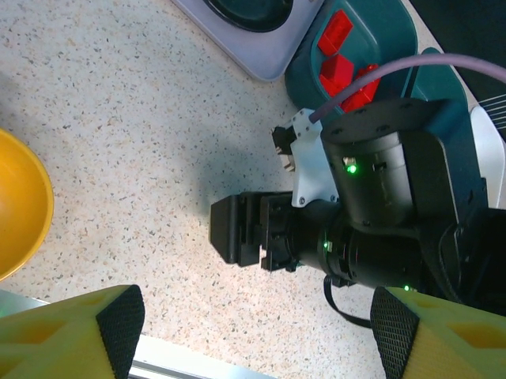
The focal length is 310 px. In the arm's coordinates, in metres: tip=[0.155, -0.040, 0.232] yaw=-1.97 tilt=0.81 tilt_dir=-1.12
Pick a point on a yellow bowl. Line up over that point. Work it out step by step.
Yellow bowl: pixel (27, 201)
Going straight down, the gripper lands at: (117, 247)
Error right in the image ≈ -0.069 m
Error up in the image ≈ 0.037 m
Image right, in the arm's axes = (cos(yaw), sin(yaw)) = (cos(-1.97), sin(-1.97)) = (-0.389, -0.921)
Image up, in the arm's axes = (-sin(yaw), cos(yaw)) = (0.921, -0.389)
Move = error right · image right + error up · image up = -0.069 · (-0.389, -0.921) + 0.037 · (0.921, -0.389) = (0.061, 0.049) m
Goal = tip + move = (0.155, -0.040) + (0.061, 0.049) = (0.216, 0.009) m
Length of the move = √(0.061² + 0.049²) = 0.078 m
Lined up to begin with (within 0.02 m)? 0.078 ≥ 0.02, so no
